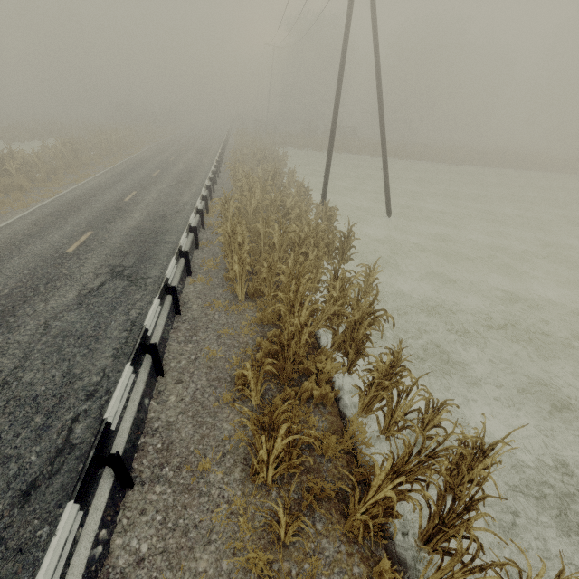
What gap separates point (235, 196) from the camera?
36.2ft

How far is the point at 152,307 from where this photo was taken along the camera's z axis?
6148mm

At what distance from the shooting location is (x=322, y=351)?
258 inches

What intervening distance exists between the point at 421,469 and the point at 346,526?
1255 mm

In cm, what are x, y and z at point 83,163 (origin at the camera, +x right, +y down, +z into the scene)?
(-1555, -954, 2188)

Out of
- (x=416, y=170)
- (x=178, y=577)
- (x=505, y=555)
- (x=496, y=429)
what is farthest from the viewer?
(x=416, y=170)

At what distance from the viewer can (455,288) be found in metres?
10.7

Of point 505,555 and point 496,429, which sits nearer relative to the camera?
point 505,555

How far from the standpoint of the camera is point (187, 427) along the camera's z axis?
4.97 m

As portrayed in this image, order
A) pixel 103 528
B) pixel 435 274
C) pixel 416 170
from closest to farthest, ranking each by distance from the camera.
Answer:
1. pixel 103 528
2. pixel 435 274
3. pixel 416 170

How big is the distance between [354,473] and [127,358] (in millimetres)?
4783

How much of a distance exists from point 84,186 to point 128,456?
56.3ft

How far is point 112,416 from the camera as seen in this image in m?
4.14

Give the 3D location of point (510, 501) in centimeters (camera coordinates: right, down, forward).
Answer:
(364, 349, 476)

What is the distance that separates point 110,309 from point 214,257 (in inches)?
157

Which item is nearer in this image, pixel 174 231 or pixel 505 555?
pixel 505 555

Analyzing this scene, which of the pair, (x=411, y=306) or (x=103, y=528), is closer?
(x=103, y=528)
